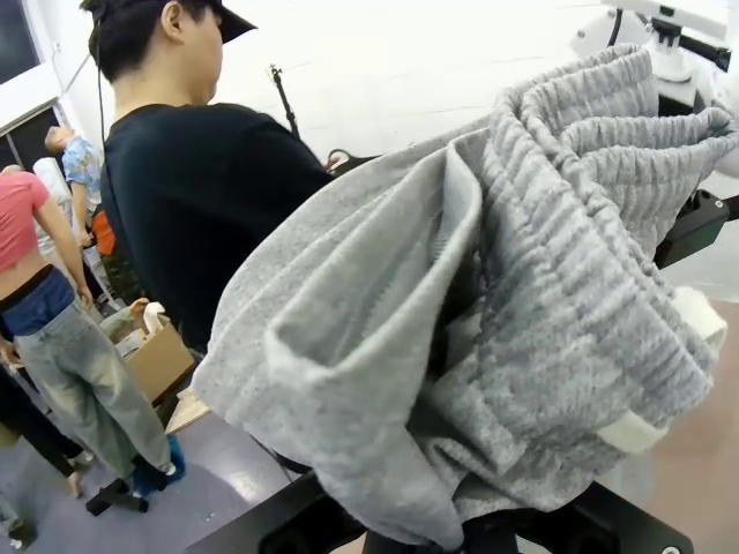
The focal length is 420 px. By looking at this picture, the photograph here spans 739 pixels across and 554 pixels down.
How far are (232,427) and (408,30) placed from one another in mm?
1972

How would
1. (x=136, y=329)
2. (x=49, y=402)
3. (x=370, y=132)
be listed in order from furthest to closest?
(x=136, y=329), (x=370, y=132), (x=49, y=402)

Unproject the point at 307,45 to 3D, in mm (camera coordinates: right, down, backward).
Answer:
(-292, -1132, -1768)

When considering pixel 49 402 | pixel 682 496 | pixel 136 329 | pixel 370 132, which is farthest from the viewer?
pixel 136 329

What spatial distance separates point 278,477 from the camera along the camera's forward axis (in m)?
1.604

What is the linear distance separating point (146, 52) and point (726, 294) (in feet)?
6.887

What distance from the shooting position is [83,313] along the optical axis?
138.8 cm

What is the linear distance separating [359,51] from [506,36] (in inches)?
26.14

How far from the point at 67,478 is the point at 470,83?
2760mm

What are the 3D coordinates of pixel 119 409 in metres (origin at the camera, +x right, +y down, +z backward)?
(-1.075, 0.547, -1.526)

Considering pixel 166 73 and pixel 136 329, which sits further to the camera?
pixel 136 329

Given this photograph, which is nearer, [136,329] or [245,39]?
[245,39]

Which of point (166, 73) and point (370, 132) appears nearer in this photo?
point (166, 73)

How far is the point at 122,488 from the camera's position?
1.654 m

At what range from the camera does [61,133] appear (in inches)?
83.93

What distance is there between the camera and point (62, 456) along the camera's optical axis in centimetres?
166.4

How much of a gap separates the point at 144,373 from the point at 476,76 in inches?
87.39

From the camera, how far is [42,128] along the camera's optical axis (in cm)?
337.8

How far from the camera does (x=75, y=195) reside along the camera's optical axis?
89.60 inches

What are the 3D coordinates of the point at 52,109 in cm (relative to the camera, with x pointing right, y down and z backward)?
(-352.2, -192.9, -341.1)

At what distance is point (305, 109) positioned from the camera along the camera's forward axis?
205.1 centimetres

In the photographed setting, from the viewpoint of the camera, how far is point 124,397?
5.033ft

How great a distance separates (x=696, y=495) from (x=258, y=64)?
2.420 m
